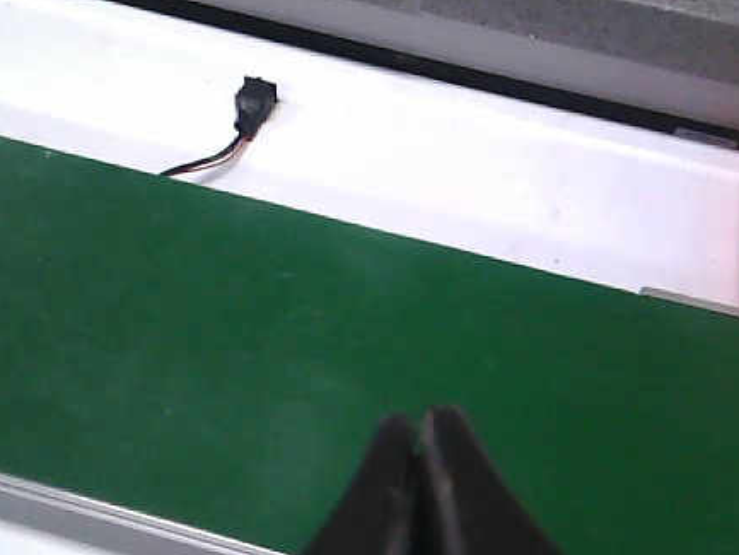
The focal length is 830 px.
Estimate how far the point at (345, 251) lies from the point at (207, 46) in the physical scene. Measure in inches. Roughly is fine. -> A string stretched from the point at (207, 46) to the point at (345, 251) would measure 9 in.
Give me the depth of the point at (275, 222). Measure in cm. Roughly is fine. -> The estimated depth of the point at (275, 222) from the camera is 38 cm.
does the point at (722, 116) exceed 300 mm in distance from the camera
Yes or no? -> Yes.
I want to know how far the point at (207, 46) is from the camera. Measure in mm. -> In this image, the depth of the point at (207, 46) is roughly 543 mm.
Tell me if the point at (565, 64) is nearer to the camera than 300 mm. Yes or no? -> No.
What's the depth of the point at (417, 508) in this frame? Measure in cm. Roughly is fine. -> The point at (417, 508) sits 9 cm from the camera.
